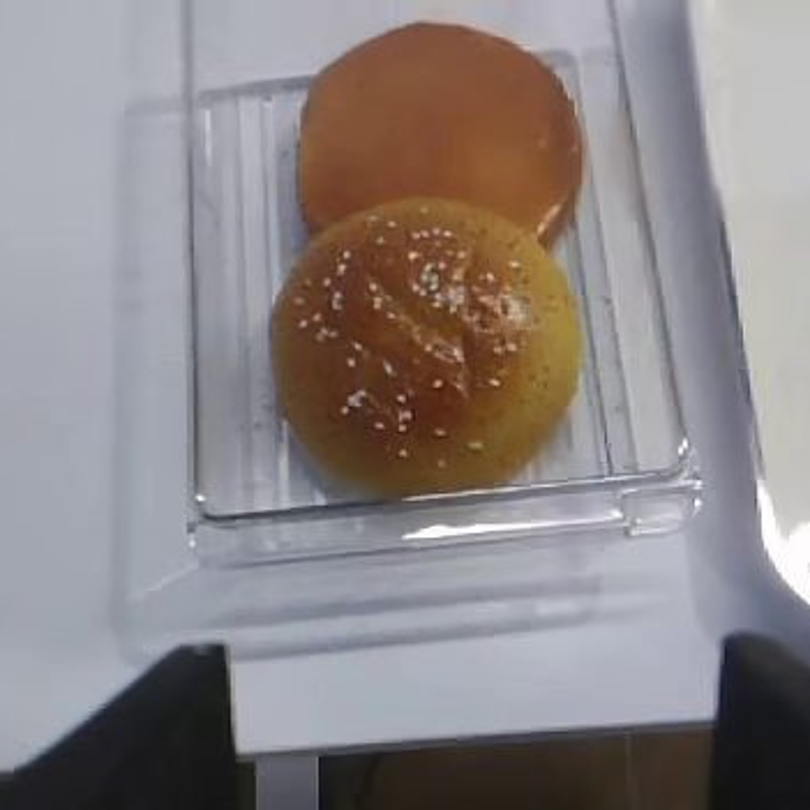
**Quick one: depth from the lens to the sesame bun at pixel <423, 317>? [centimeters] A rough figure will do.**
31 centimeters

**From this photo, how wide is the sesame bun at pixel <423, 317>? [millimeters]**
89 millimeters

